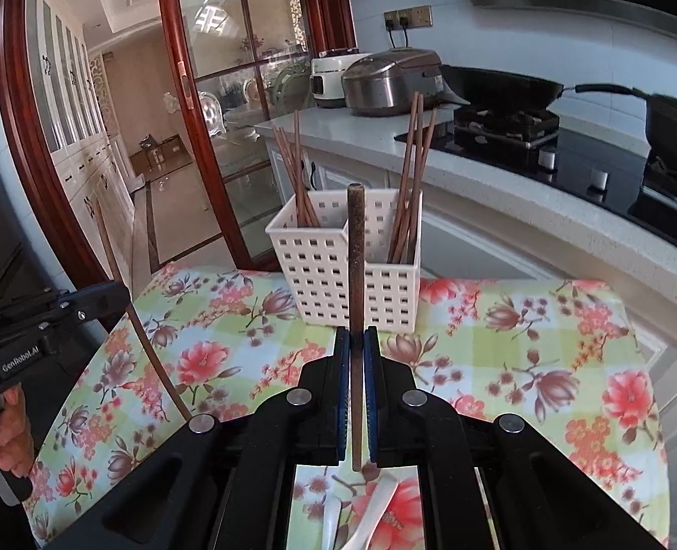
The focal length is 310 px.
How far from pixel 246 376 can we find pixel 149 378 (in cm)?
15.5

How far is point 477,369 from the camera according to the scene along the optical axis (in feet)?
0.972

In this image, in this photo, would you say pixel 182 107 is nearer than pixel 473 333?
No

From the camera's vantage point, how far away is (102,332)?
1148 mm

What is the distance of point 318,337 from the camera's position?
0.374 metres

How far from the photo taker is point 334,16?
1.115 metres

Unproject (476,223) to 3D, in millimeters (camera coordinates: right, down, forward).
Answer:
(246, -91, 510)

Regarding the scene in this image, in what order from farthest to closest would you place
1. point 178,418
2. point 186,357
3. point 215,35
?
point 215,35 > point 186,357 > point 178,418

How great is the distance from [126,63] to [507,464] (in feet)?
20.264

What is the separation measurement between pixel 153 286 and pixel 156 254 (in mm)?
1976

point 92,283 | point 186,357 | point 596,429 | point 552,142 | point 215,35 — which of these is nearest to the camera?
point 596,429

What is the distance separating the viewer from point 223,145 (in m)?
1.254

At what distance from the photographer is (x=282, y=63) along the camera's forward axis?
1214 millimetres

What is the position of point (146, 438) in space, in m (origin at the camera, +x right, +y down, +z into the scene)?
(-0.234, 0.198, 0.282)

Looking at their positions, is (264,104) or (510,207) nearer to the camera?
(510,207)

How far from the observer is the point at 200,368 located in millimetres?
359

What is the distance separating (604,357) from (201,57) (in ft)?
5.095

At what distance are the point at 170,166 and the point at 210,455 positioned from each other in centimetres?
555.9

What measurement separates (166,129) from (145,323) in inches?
226.35

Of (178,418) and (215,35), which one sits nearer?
(178,418)

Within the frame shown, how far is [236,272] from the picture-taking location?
50.8cm

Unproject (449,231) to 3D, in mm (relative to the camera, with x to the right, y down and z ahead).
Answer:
(220, -85, 580)

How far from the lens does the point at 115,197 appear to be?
2233 millimetres
